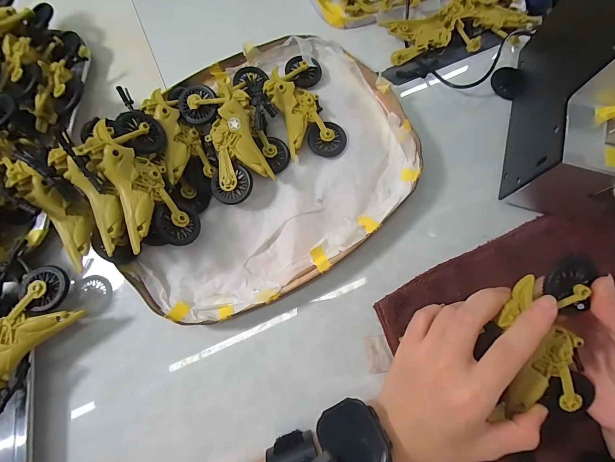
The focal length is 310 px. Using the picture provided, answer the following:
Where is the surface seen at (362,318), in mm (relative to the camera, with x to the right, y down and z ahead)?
(49, 78, 272)

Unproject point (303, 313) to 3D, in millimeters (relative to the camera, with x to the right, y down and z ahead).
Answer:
(-3, 74, 276)

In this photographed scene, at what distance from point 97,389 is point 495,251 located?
1.201ft

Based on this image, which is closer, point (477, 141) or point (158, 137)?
point (158, 137)

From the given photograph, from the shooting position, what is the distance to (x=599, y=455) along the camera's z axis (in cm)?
22.7

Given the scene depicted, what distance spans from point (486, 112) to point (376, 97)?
117 millimetres

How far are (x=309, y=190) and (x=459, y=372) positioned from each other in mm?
191

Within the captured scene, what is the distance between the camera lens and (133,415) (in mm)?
253

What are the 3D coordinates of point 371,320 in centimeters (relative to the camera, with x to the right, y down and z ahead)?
(5.7, 7.9, 27.1)

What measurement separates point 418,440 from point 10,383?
301mm

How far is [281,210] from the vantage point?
29.7 cm

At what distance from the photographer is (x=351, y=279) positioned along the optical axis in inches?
11.06

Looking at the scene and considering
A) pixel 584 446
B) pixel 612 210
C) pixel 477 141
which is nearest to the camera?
pixel 584 446

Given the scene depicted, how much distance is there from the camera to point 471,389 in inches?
7.42

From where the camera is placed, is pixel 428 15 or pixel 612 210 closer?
pixel 612 210

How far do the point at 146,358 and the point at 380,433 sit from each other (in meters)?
0.20

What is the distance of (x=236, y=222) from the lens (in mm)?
295

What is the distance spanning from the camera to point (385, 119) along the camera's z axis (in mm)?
318

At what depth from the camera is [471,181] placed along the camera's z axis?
303 millimetres

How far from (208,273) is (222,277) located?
0.042ft

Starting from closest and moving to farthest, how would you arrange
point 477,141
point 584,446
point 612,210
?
point 584,446, point 612,210, point 477,141

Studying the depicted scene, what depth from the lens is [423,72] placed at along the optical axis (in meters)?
0.34

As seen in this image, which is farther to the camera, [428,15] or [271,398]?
[428,15]
